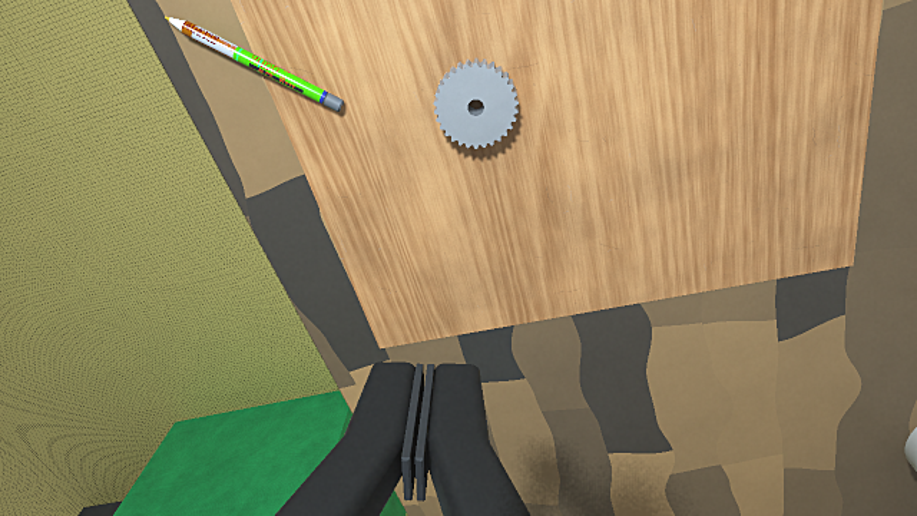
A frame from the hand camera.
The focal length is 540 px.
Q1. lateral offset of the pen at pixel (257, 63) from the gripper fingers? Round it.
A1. 12 centimetres left

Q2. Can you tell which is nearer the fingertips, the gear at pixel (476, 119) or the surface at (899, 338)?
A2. the gear at pixel (476, 119)

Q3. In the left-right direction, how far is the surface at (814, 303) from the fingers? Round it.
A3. 26 centimetres right

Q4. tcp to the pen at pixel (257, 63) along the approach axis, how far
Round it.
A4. 24 centimetres

